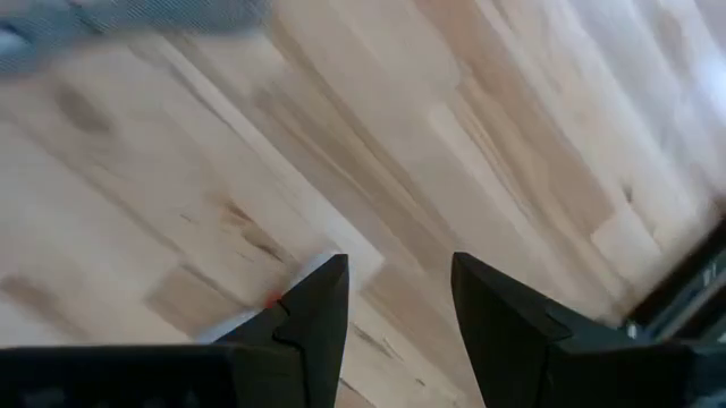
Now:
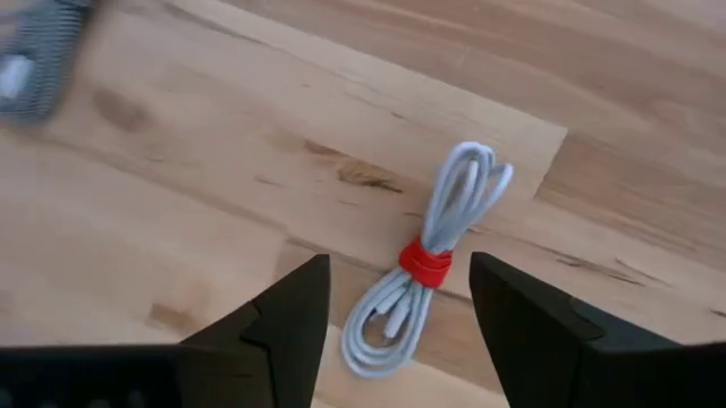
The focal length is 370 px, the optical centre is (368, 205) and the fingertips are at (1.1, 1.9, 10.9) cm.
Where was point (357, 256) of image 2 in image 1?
[234, 292]
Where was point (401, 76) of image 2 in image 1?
[310, 191]
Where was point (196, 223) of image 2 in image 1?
[105, 226]
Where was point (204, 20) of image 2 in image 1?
[195, 90]
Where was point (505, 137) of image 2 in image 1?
[353, 250]
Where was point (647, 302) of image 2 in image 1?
[390, 367]
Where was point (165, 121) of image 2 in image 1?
[122, 140]
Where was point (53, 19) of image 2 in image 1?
[66, 21]
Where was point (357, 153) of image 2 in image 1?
[263, 225]
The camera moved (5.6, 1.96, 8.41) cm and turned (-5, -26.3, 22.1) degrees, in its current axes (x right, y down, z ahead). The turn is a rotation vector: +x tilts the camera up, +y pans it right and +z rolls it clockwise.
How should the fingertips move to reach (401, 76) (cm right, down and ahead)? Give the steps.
Match in image 1: (310, 191)
Lens distortion: small
With the camera's turn undone = (310, 191) rotated by (5, 26.3, -22.1) degrees = (472, 148)
Disparity in y = 148 - 76 = 72 px
Pixels from centre = 148 - 205 = -57 px
Depth = (focal length * move down - pixels from centre * move ahead) / disparity = (370 * 1.96 - (-57) * 8.41) / 72 = (725.2 - (-479.37)) / 72 = 1204.57 / 72 = 16.7 cm
Right of the camera = (x - centre x) * depth / focal length = (401 - 368) * 16.7 / 370 = 1.5 cm
Down from the camera = (y - centre y) * depth / focal length = (76 - 205) * 16.7 / 370 = -5.8 cm
Offset = (right, down, depth) - fingertips = (1.5, -5.8, 16.7) - (1.1, 1.9, 10.9) = (0.4, -7.7, 5.8) cm
Would closing now pinch that exact spot? no
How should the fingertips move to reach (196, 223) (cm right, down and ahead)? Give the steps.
Match in image 1: (105, 226)
Lens distortion: small
With the camera's turn undone = (105, 226) rotated by (5, 26.3, -22.1) degrees = (322, 244)
Disparity in x = 322 - 196 = 126 px
Pixels from centre = 322 - 368 = -46 px
Depth = (focal length * move right - pixels from centre * move ahead) / disparity = (370 * 5.6 - (-46) * 8.41) / 126 = (2072 - (-386.86)) / 126 = 2458.86 / 126 = 19.5 cm
Right of the camera = (x - centre x) * depth / focal length = (196 - 368) * 19.5 / 370 = -9.1 cm
Down from the camera = (y - centre y) * depth / focal length = (223 - 205) * 19.5 / 370 = 0.9 cm
Offset = (right, down, depth) - fingertips = (-9.1, 0.9, 19.5) - (1.1, 1.9, 10.9) = (-10.2, -1.0, 8.6) cm
Would closing now pinch that exact spot? no
